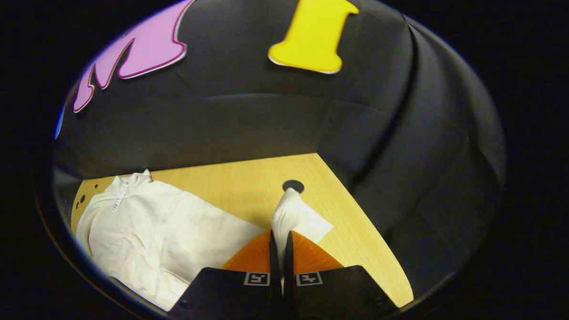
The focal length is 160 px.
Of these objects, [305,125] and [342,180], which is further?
[342,180]

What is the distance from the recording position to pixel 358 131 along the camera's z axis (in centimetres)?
45.3

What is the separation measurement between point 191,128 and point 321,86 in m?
0.327

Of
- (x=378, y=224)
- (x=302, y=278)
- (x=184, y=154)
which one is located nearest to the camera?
(x=302, y=278)

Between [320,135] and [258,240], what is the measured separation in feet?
1.314

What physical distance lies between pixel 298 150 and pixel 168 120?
382 millimetres

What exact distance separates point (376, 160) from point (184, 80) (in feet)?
2.022

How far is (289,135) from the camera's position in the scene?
418 mm

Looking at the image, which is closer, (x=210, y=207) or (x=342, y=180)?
(x=210, y=207)

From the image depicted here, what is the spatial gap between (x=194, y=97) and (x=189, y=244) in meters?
0.327

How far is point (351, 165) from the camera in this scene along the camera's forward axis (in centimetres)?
53.5

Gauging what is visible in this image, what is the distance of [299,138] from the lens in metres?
0.439

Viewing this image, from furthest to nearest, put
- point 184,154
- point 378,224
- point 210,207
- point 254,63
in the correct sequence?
point 378,224 → point 184,154 → point 210,207 → point 254,63

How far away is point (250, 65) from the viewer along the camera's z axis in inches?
9.36

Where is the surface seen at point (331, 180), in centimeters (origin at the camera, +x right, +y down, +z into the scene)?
(12.9, 6.3, 40.5)

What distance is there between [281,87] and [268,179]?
257 mm

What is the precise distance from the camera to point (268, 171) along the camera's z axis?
41.9 cm

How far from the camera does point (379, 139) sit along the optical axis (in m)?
0.463

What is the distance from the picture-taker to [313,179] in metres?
0.402

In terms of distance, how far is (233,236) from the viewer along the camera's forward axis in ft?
0.790

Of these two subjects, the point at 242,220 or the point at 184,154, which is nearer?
the point at 242,220

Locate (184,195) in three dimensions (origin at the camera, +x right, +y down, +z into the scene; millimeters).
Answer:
(-239, 95, 302)

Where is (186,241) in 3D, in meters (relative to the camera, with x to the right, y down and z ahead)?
(-0.185, 0.174, 0.205)
